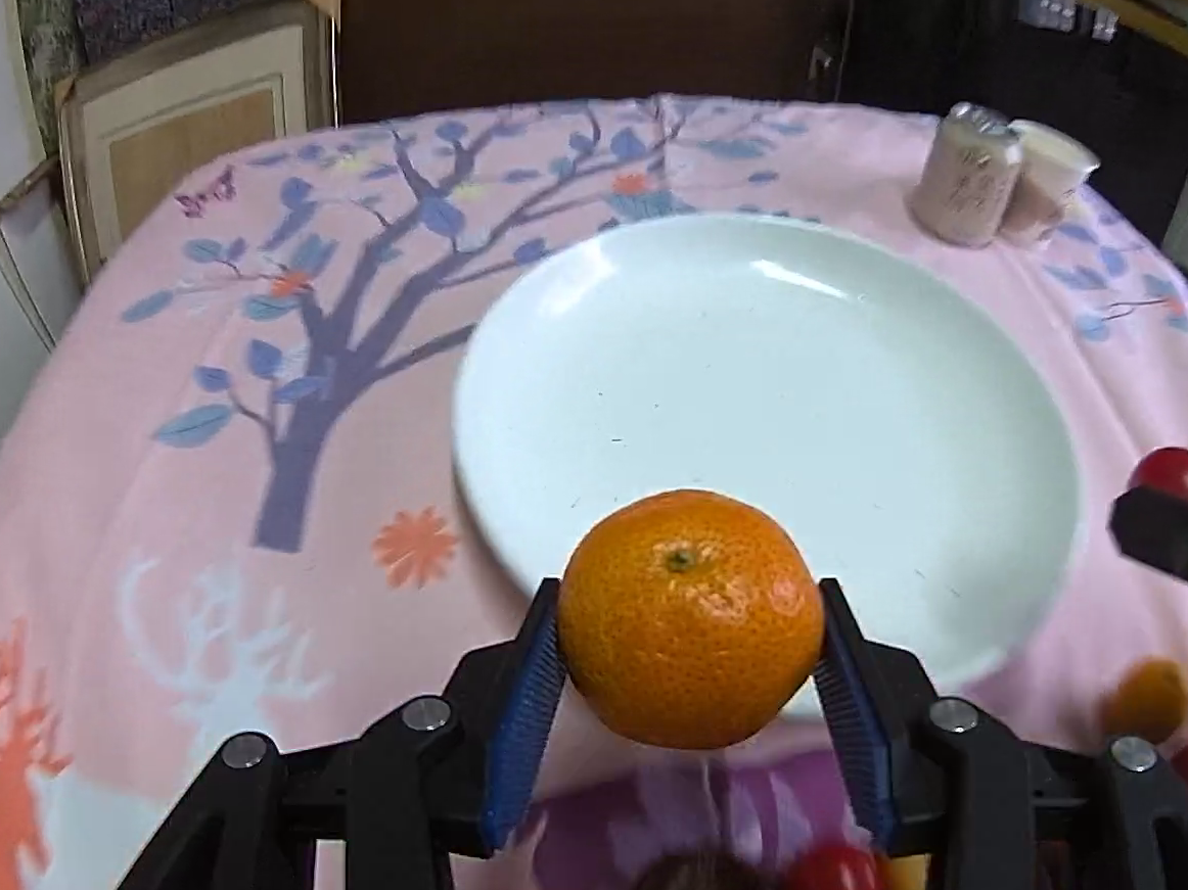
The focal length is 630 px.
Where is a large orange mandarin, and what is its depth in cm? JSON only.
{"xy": [687, 600], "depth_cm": 9.2}
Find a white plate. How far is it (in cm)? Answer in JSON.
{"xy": [784, 365], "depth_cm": 29.0}
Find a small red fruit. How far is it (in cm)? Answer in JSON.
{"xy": [835, 886], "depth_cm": 13.6}
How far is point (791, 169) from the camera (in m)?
0.438
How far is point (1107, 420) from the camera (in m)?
0.301
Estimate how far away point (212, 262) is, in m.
0.317
